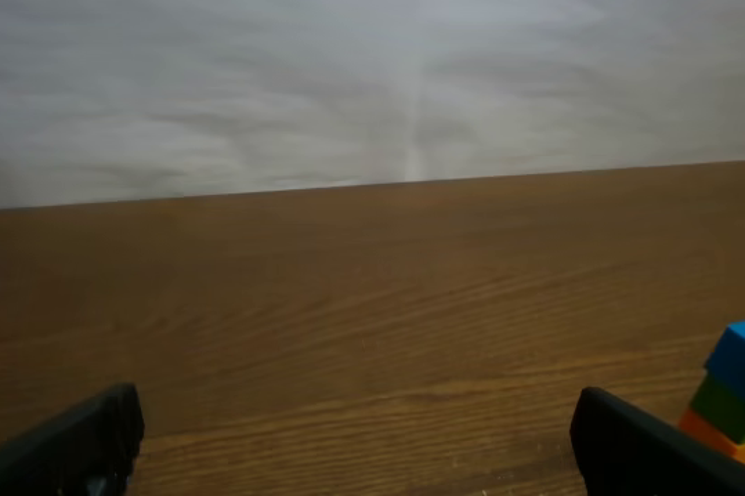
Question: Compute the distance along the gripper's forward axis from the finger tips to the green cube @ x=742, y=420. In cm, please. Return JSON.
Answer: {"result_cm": 9.4}

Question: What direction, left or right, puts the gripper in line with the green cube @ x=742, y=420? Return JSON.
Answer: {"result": "right"}

